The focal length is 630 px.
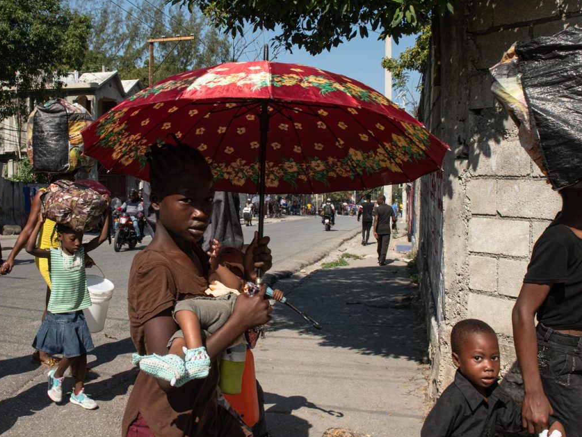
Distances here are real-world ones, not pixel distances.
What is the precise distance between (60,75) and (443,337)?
25580mm

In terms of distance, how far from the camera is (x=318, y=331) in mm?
7843

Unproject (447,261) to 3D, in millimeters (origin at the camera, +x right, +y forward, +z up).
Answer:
(1148, 4628, -316)

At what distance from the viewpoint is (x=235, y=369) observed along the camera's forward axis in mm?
2470

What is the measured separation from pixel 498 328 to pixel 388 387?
62.5 inches

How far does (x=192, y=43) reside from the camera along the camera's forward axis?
47.2 m

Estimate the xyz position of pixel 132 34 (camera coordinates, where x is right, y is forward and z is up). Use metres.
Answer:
(-12.23, 49.38, 14.14)

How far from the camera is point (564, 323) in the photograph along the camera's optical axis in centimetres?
259

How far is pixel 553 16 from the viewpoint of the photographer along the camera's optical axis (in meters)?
4.12

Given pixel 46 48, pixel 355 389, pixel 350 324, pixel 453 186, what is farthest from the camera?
pixel 46 48

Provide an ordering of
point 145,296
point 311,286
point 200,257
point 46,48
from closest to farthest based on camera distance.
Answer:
point 145,296, point 200,257, point 311,286, point 46,48

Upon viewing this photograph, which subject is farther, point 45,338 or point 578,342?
point 45,338

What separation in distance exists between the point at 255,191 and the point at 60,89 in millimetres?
26184

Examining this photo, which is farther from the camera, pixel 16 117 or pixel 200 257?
pixel 16 117

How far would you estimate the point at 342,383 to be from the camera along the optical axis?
5.74 metres

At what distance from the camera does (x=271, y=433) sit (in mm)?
4465

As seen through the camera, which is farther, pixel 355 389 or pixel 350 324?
pixel 350 324

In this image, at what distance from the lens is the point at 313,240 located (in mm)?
23491

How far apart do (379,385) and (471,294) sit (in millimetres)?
1635

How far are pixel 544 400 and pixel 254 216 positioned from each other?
40.0 m

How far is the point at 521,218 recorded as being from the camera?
419cm

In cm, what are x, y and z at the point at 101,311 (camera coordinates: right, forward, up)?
(-161, 541, -79)

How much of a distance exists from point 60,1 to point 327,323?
22.6 metres
